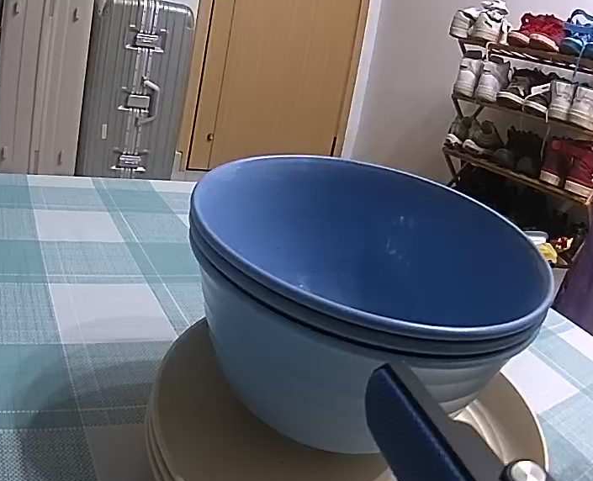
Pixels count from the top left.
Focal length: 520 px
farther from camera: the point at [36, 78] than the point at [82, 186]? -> Yes
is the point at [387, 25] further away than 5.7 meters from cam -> No
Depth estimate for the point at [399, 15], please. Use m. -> Around 2.97 meters
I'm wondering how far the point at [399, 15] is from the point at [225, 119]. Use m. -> Around 1.31 meters
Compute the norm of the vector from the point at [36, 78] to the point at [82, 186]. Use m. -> Around 1.36 meters
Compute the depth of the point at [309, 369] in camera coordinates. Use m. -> Around 0.19 meters
